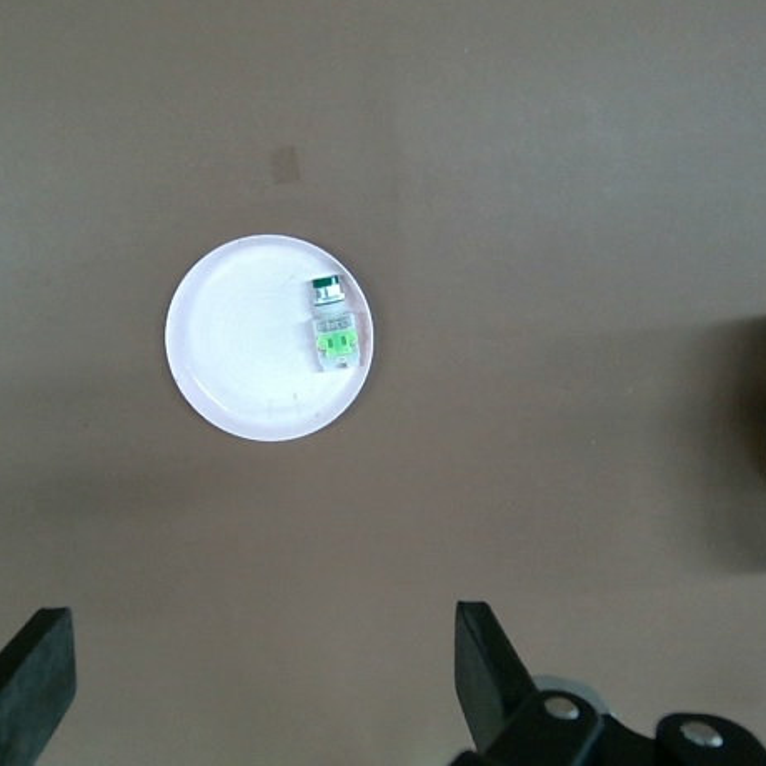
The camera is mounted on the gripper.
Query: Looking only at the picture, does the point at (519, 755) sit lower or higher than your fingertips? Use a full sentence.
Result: In the picture, the point at (519, 755) appears lower than the fingertips.
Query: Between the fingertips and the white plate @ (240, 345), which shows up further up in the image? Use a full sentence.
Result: The white plate @ (240, 345) is further up in the image.
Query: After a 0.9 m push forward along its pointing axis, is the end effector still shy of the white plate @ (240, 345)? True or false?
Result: false
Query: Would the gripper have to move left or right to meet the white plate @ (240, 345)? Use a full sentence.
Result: To grasp the white plate @ (240, 345), the jaws have to slide left.
